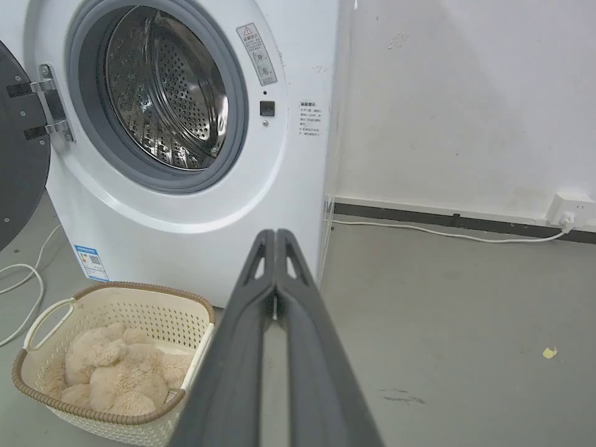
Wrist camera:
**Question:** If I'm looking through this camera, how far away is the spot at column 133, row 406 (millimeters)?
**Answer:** around 442 millimeters

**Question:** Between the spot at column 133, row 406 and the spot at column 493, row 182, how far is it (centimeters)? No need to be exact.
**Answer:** around 108 centimeters

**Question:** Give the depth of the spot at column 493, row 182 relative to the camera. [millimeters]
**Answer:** around 971 millimeters

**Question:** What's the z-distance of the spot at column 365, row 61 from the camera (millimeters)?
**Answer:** around 855 millimeters

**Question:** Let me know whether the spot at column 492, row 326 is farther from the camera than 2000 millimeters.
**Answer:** no

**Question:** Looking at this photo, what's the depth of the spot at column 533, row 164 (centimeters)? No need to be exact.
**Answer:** around 92 centimeters

